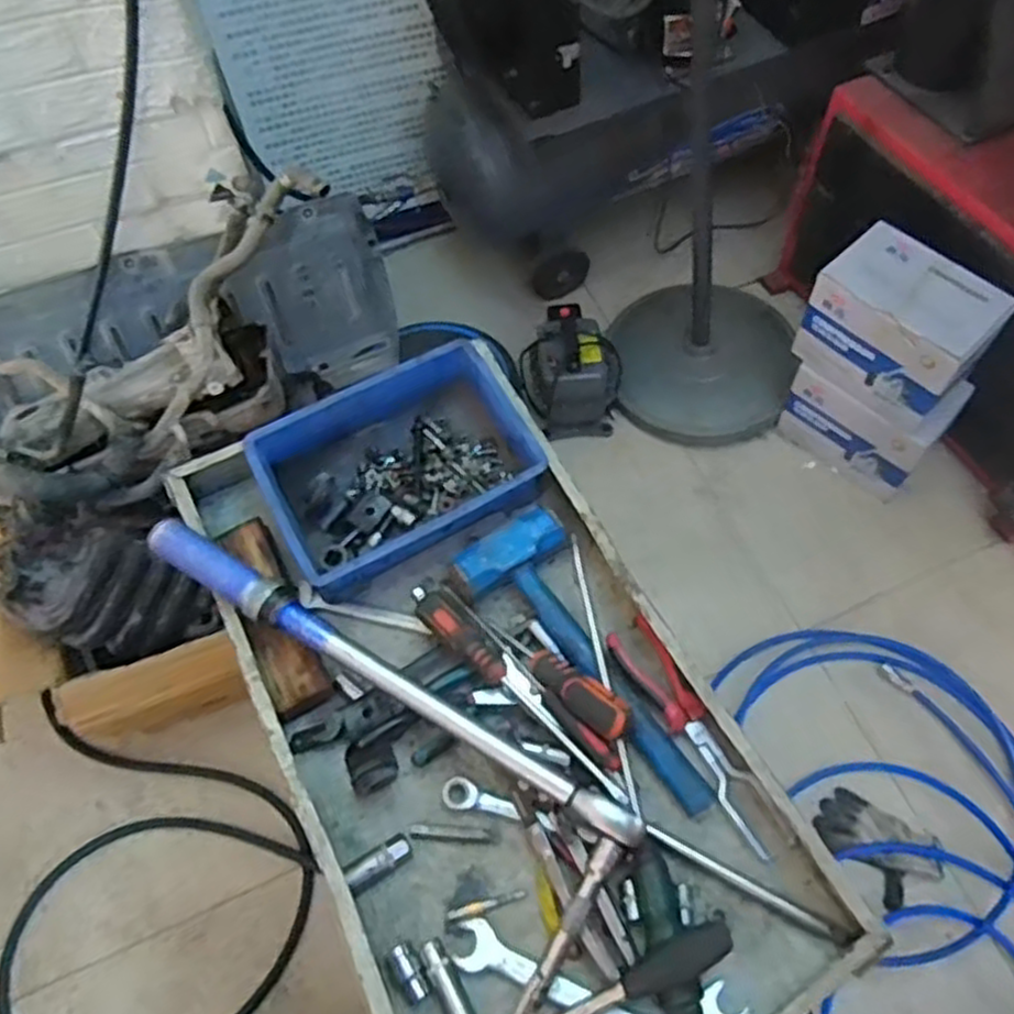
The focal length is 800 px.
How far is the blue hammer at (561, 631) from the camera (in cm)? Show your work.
Edges: (462, 552), (715, 801)
Real span parallel to the image plane ≈ 31.5 cm
Span in pixels = √((715 − 462)² + (801 − 552)²) = 355 px
Depth = focal length × real span / span in pixels = 800 × 31.5 / 355 = 71.0 cm
